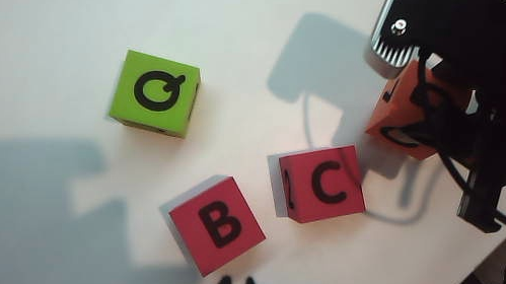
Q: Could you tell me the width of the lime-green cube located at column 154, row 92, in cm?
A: 5.5 centimeters.
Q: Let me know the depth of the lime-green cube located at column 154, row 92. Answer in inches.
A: 12.9 inches.
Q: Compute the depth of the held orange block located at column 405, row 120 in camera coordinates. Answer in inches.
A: 12.7 inches.
